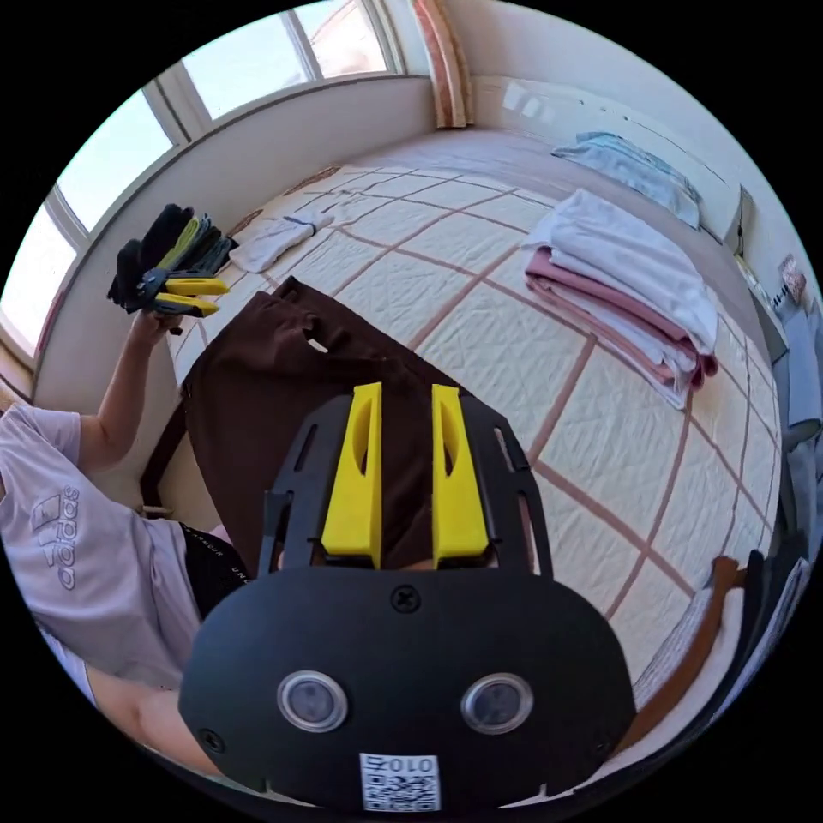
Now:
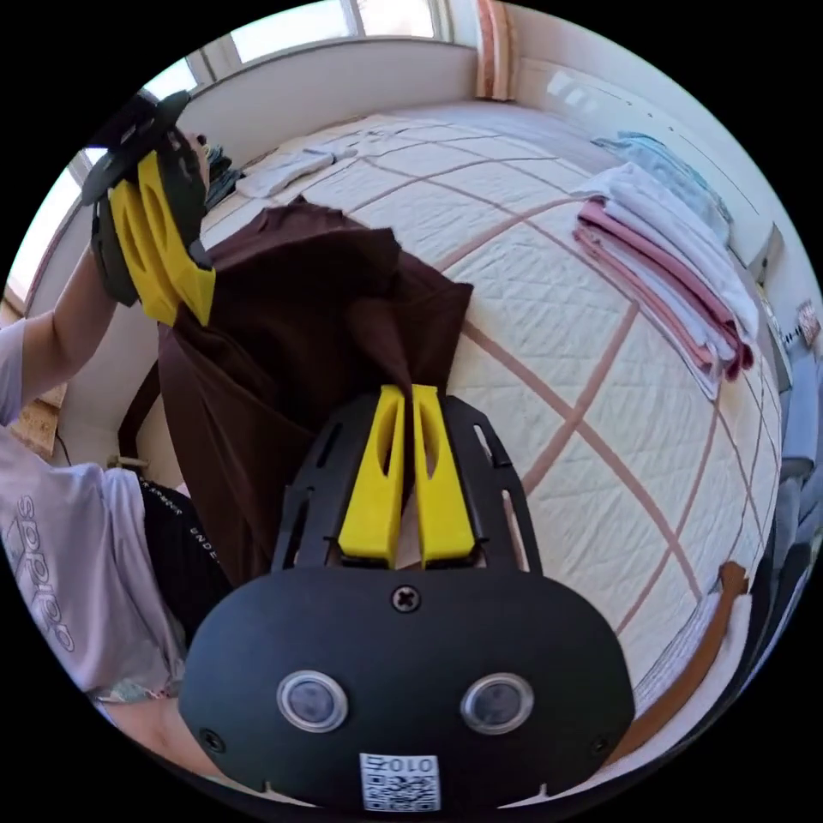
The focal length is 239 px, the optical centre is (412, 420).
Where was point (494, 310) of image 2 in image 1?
[457, 379]
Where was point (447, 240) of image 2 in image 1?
[416, 317]
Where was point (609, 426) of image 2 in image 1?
[563, 460]
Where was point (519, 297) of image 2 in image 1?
[479, 362]
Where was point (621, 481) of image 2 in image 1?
[580, 504]
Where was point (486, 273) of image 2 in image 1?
[450, 344]
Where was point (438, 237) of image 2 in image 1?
[409, 315]
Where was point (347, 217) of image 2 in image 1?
[333, 299]
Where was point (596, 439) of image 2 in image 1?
[551, 473]
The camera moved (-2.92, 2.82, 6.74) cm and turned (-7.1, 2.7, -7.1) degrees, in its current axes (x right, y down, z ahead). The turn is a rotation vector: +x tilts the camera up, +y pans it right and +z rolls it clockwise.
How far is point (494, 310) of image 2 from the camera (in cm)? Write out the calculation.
Match in image 1: (457, 379)
Lens distortion: too large to triangulate
Estimated depth ~ 20.8 cm
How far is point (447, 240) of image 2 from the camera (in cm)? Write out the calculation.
Match in image 1: (416, 317)
Lens distortion: too large to triangulate
Estimated depth ~ 23.7 cm
